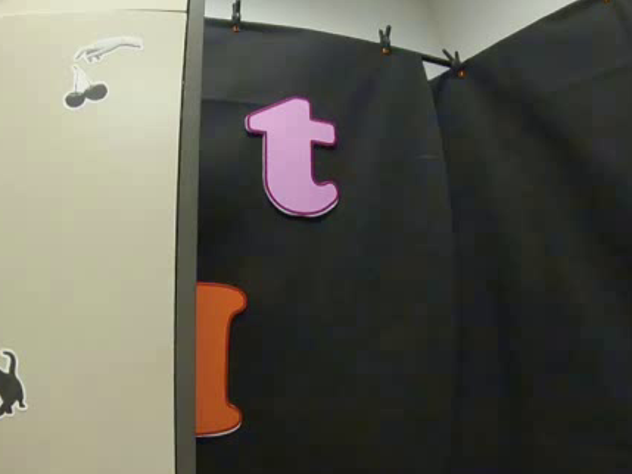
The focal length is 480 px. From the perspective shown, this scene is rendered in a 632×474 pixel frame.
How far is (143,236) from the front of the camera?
34.5cm

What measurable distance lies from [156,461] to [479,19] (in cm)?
224.4

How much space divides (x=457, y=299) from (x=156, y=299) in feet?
3.046

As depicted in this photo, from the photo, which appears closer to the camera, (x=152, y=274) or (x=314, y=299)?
(x=152, y=274)

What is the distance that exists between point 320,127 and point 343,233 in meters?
0.318

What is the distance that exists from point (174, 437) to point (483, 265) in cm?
96.0

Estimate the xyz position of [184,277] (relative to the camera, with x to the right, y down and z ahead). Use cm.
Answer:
(-10.0, 3.5, 34.8)

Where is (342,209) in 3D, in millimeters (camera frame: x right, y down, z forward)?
(63, -73, 1098)

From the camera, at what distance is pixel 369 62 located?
4.541ft

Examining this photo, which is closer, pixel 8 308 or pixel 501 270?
pixel 8 308

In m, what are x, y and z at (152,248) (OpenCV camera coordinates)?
(-0.125, 0.008, 0.345)

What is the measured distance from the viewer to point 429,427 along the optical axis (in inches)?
39.01

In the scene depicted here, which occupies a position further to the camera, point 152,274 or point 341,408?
point 341,408

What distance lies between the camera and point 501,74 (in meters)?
1.248

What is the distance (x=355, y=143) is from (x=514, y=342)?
67.1 centimetres

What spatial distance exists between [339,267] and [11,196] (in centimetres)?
79.6

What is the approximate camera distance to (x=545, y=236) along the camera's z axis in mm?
1000

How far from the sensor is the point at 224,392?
2.845 feet

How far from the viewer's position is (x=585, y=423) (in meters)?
0.761

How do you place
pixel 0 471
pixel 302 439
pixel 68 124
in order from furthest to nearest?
pixel 302 439, pixel 68 124, pixel 0 471

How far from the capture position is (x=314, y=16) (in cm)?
167.2

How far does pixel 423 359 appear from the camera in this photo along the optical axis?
103.4 centimetres

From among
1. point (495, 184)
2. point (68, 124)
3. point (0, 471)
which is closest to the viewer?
point (0, 471)
